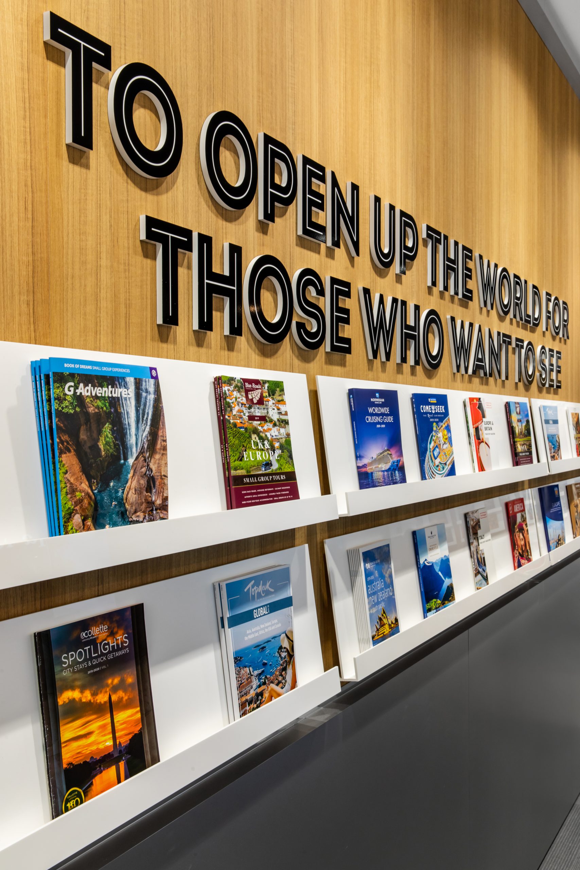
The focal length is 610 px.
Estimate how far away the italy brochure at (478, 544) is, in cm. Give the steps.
Edges: (475, 510), (485, 585)
Physical span ≈ 27.7 cm
Span in pixels = √((485 - 475)² + (585 - 510)²) = 76 px
Depth = focal length · physical span / span in pixels = 610 · 27.7 / 76 = 222.3 cm
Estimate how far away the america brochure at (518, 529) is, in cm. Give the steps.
Edges: (514, 499), (523, 566)
Physical span ≈ 27.6 cm
Span in pixels = √((523 - 514)² + (566 - 499)²) = 68 px
Depth = focal length · physical span / span in pixels = 610 · 27.6 / 68 = 247.6 cm
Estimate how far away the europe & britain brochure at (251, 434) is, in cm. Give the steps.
Edges: (248, 378), (262, 504)
Physical span ≈ 26.4 cm
Span in pixels = √((262 - 248)² + (504 - 378)²) = 127 px
Depth = focal length · physical span / span in pixels = 610 · 26.4 / 127 = 126.8 cm
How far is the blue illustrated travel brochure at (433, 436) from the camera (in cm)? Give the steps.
Edges: (429, 393), (438, 477)
Physical span ≈ 26.5 cm
Span in pixels = √((438 - 429)² + (477 - 393)²) = 84 px
Depth = focal length · physical span / span in pixels = 610 · 26.5 / 84 = 192.4 cm
